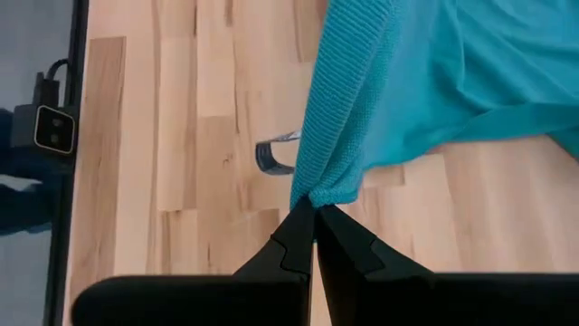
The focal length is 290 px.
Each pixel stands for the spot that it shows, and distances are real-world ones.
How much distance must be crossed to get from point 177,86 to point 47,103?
5.29 inches

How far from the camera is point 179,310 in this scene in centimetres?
3.5

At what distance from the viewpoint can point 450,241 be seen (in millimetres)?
305

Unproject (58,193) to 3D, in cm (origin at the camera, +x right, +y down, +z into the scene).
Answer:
(-25.7, 3.3, 32.6)

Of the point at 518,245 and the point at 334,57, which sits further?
the point at 518,245

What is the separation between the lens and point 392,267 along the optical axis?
0.197 feet

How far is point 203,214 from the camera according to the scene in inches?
12.40

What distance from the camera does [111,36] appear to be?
0.359 metres

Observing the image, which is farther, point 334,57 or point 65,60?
point 65,60

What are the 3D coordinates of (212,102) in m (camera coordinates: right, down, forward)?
(-0.087, -0.070, 0.337)

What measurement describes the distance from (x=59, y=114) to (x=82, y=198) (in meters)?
0.094

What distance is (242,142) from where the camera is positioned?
32.7 cm

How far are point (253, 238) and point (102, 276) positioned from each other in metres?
0.165

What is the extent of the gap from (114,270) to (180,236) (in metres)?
0.077

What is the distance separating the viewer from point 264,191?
0.316 metres

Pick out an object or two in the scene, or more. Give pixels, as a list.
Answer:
- towel (321,192)

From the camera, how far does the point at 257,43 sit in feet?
1.142
